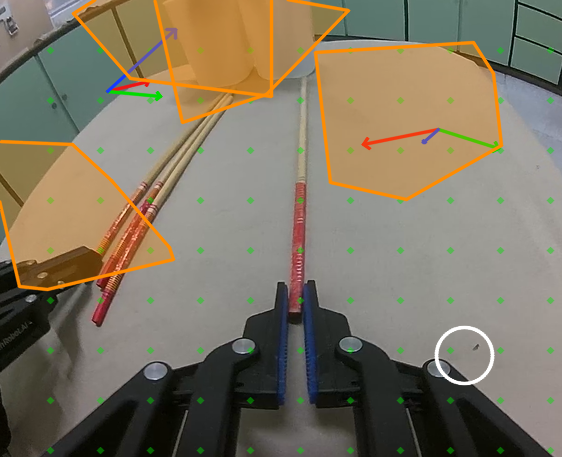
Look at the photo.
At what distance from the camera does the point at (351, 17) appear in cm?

about 160 cm

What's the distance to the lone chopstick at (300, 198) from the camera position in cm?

about 16 cm

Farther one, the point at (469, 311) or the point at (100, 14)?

the point at (100, 14)

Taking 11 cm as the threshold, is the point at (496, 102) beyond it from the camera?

yes

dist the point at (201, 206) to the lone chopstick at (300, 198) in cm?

about 6 cm

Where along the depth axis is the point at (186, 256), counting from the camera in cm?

about 15 cm

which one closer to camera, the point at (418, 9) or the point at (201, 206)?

the point at (201, 206)

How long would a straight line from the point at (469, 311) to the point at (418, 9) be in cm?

about 201 cm

